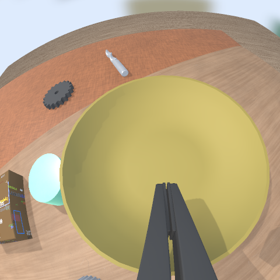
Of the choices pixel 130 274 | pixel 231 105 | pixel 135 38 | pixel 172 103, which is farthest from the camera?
pixel 135 38

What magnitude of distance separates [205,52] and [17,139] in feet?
1.14

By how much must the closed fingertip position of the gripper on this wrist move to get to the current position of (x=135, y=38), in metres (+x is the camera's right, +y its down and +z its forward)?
(-0.029, -0.253, 0.176)

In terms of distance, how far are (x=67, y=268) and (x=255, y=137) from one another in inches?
8.07

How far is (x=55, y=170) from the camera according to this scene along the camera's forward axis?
0.12 meters

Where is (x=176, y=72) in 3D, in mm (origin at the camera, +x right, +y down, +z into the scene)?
(50, -95, 187)

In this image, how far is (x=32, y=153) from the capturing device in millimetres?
157

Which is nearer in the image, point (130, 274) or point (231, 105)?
point (130, 274)

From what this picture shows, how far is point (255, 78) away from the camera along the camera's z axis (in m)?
0.17

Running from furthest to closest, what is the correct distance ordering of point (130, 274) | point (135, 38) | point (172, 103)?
point (135, 38) → point (172, 103) → point (130, 274)

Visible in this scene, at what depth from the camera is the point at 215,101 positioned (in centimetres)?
12.2

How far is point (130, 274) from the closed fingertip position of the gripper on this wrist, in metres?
0.08

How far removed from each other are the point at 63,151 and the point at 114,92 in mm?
71

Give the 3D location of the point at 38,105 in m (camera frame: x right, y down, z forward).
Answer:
(-0.174, -0.059, 0.205)

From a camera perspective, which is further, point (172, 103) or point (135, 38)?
point (135, 38)

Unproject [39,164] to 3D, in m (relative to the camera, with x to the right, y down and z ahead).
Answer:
(-0.099, 0.024, 0.120)

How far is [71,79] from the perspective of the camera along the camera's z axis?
0.22 metres

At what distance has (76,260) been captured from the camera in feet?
0.31

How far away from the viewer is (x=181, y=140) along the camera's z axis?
0.435ft

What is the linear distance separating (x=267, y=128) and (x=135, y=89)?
0.16 meters

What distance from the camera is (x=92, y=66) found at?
0.23m

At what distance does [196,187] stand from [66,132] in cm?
15.4

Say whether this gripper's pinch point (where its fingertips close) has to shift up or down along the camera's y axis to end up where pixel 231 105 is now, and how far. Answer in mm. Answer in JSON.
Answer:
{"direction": "up", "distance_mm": 63}

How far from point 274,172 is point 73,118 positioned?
0.784 ft

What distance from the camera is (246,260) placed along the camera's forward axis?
72mm
